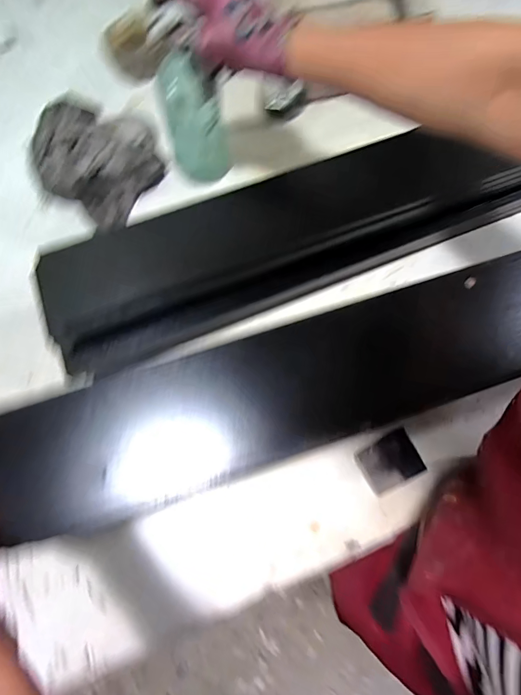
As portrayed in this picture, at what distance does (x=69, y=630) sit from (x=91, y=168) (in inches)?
22.91

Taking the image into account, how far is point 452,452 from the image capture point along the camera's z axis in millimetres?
464

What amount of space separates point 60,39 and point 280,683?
1.809 m

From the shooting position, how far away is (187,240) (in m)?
0.419

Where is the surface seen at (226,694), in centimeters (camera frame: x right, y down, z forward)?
(-9.9, 101.4, 108.4)

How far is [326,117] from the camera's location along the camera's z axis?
584mm

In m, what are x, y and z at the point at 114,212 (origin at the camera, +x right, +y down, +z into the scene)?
(-0.221, -0.204, 0.559)

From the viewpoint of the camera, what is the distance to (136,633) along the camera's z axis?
1.326 feet

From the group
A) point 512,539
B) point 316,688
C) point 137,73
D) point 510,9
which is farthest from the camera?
point 316,688

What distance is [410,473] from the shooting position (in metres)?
0.431

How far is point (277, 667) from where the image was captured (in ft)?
3.585

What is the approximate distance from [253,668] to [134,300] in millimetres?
1227

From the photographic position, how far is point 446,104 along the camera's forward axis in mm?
307

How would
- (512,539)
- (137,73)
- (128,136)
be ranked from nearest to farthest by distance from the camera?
(512,539) → (128,136) → (137,73)

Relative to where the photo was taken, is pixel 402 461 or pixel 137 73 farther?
pixel 137 73

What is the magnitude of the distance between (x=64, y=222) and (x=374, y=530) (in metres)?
0.593

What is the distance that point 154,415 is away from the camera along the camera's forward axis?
482 millimetres

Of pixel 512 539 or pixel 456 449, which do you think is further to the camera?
pixel 456 449

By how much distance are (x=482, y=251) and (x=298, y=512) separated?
17.67 inches

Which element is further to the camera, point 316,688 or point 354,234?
point 316,688

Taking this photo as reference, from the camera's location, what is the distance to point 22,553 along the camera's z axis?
284 millimetres

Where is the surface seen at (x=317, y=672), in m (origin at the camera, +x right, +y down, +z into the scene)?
(0.170, 0.965, 1.100)

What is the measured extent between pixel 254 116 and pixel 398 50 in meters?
0.339
